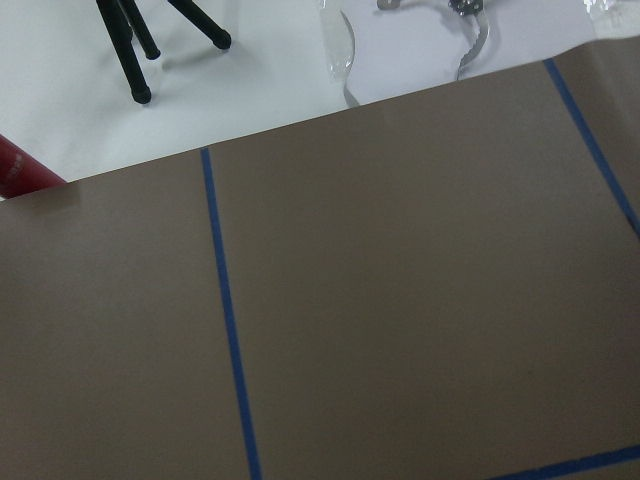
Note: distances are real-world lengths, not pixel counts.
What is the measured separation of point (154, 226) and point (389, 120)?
0.925 feet

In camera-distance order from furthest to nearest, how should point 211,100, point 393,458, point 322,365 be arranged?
1. point 211,100
2. point 322,365
3. point 393,458

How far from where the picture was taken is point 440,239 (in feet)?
1.50

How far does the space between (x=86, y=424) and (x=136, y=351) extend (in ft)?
0.26

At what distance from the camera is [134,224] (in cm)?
51.3

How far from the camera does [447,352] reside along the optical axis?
423mm

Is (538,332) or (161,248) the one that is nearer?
(538,332)

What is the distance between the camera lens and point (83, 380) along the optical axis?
46.2 cm

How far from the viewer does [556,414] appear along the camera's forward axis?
394 millimetres

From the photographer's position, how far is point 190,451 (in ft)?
1.39

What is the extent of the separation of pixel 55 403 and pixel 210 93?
61.8 centimetres

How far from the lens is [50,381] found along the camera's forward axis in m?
0.47

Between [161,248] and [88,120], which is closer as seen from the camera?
[161,248]

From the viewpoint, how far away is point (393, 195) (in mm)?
481

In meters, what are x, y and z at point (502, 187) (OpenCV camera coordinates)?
(0.182, -0.055, 0.466)

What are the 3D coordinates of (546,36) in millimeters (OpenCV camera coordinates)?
(304, -278, 624)

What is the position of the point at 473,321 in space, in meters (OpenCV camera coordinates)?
(0.141, 0.073, 0.429)

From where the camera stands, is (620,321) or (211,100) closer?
(620,321)

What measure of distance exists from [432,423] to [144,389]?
27.1 cm

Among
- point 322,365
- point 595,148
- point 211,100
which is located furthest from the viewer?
point 211,100

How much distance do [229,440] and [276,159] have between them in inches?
11.37

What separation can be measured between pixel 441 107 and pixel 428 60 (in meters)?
0.18

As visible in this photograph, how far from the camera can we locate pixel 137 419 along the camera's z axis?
440mm
